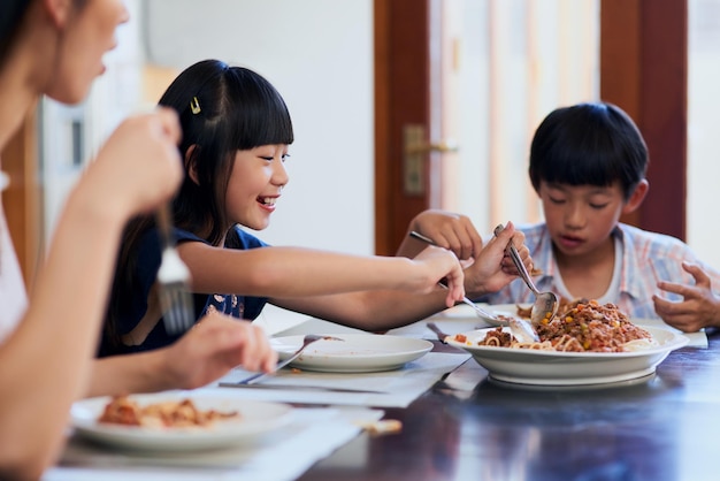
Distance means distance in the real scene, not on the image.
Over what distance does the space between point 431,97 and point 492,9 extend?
0.33 metres

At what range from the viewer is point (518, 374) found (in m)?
1.29

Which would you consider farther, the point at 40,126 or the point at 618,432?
the point at 40,126

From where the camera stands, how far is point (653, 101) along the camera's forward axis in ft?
9.64

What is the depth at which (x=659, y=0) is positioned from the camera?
9.57ft

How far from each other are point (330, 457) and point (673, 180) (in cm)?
227

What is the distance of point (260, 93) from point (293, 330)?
0.42 meters

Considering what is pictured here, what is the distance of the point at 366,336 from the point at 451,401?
38cm

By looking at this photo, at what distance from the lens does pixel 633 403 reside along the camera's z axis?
3.87 feet

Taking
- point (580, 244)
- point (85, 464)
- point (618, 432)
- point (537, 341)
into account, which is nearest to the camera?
point (85, 464)

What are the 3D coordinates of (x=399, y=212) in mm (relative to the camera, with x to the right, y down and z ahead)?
(124, -88, 3193)

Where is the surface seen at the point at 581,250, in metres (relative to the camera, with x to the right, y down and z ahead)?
(0.50, 0.02, 2.30)

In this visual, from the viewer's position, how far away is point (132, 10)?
14.6 feet

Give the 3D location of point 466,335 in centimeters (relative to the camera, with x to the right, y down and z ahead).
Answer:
(15, 13, 145)

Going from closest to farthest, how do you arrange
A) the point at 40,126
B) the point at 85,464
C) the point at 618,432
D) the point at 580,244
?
the point at 85,464
the point at 618,432
the point at 580,244
the point at 40,126

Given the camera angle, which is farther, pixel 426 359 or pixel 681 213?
pixel 681 213

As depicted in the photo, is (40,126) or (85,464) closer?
(85,464)

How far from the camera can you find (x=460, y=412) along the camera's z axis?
1.11 m

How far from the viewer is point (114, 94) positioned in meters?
4.55

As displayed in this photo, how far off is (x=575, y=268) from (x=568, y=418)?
1335mm

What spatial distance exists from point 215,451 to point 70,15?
414 millimetres

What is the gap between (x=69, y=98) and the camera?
0.97 metres

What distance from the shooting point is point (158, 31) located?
13.7 ft
